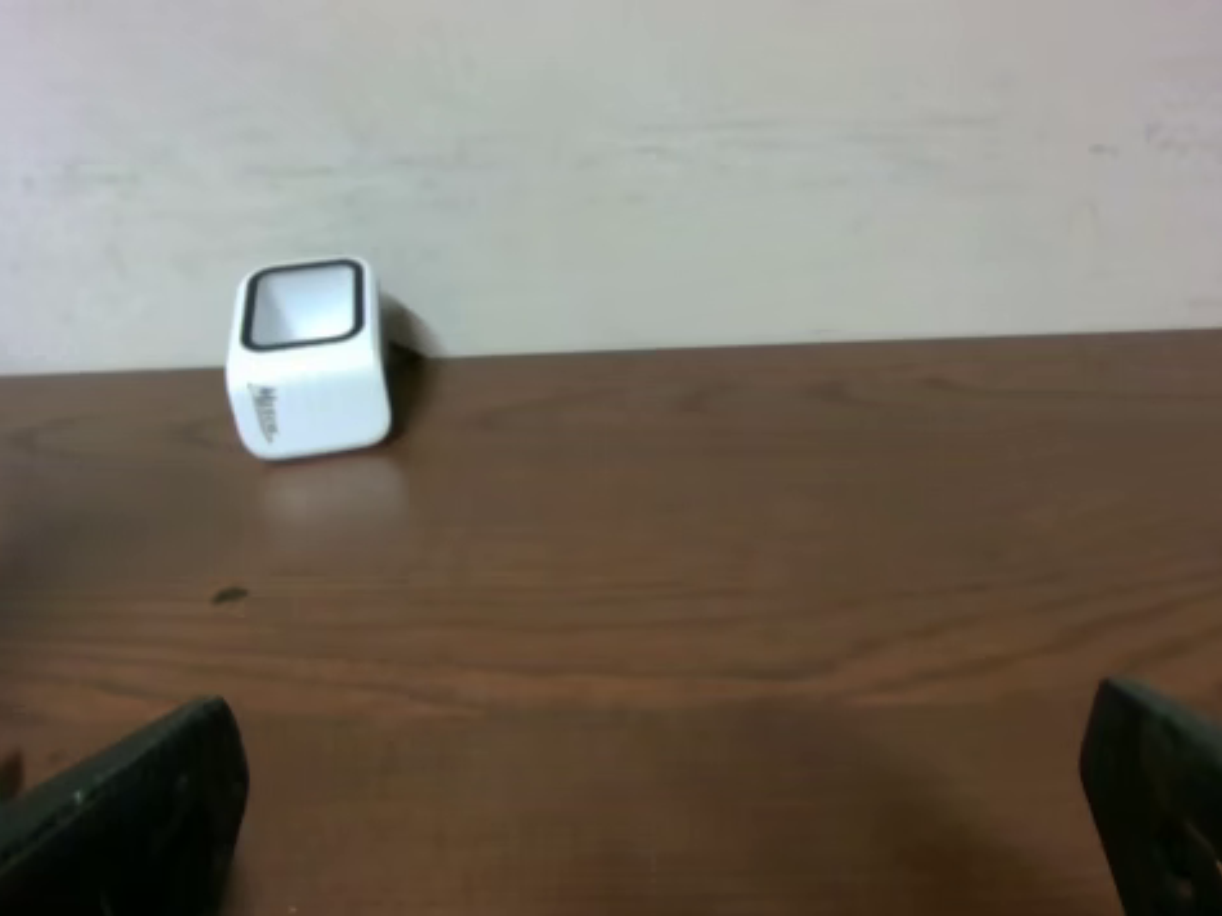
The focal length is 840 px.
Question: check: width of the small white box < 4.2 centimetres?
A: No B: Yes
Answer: A

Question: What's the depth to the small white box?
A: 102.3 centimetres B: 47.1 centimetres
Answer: B

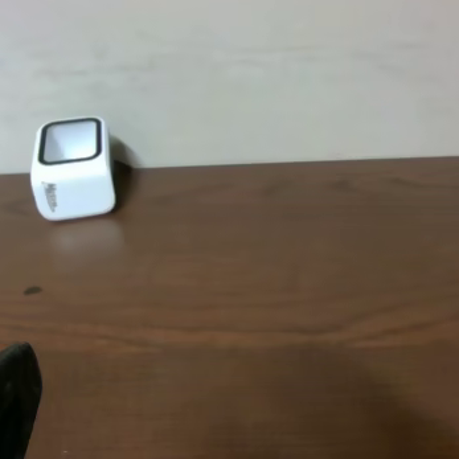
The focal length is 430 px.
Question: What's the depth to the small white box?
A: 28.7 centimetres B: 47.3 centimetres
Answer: B

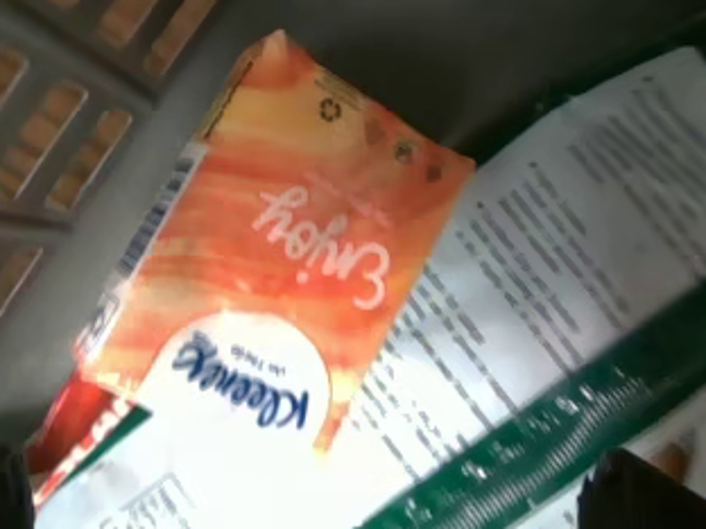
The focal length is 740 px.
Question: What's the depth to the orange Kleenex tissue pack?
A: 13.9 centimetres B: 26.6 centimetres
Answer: A

